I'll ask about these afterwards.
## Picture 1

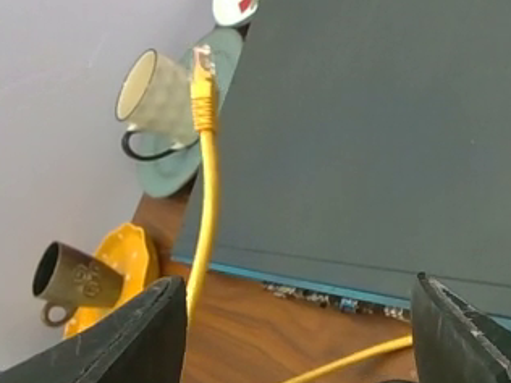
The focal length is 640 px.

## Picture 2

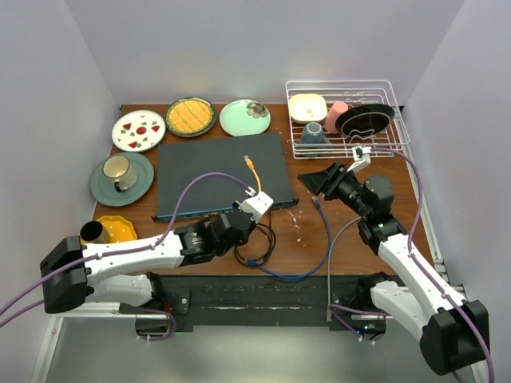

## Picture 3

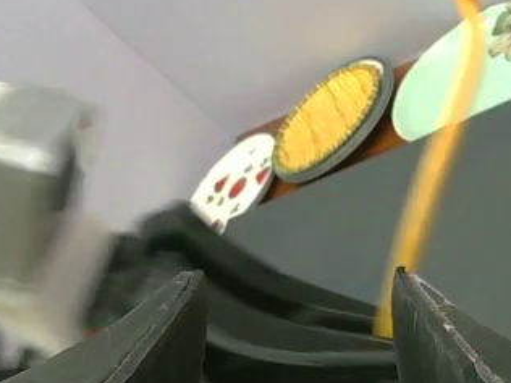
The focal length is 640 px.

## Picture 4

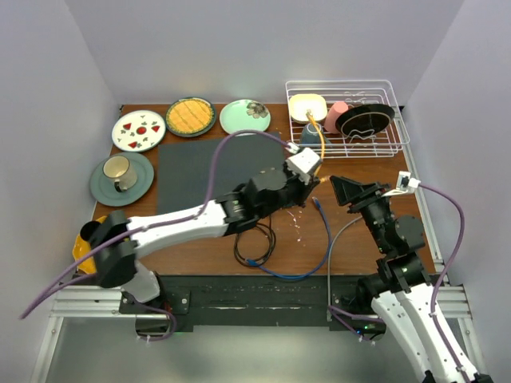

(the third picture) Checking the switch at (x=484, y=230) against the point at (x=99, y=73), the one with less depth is the switch at (x=484, y=230).
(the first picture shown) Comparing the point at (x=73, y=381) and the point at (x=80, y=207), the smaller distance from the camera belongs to the point at (x=73, y=381).
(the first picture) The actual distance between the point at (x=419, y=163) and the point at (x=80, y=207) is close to 542 mm.
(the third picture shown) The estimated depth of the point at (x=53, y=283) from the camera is 162 mm.
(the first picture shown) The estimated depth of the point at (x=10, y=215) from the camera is 784 mm.
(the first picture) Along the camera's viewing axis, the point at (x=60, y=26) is 788 mm out.
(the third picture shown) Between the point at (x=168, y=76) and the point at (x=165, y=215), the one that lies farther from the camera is the point at (x=168, y=76).
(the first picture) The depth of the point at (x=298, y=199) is 483 mm.
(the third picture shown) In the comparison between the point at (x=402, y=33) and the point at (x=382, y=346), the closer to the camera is the point at (x=382, y=346).
